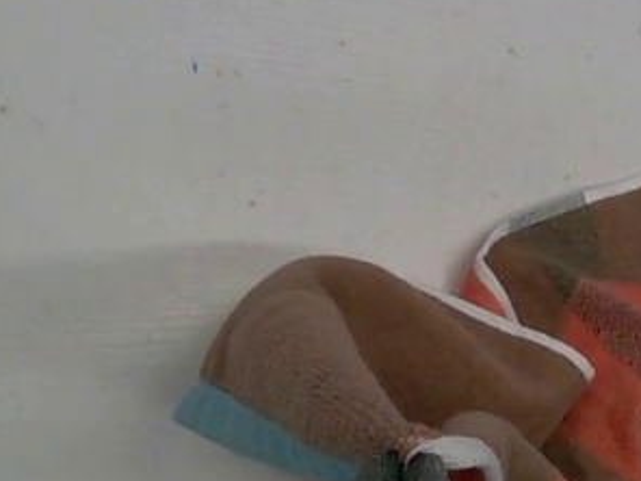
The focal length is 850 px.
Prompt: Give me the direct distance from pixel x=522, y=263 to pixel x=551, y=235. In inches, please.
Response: 1.0

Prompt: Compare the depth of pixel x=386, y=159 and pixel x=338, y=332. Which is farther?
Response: pixel x=386, y=159

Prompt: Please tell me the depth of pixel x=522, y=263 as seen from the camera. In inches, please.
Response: 15.8

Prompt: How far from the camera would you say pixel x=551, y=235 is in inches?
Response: 16.2

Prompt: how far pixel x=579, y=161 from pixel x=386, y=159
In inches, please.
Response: 4.2

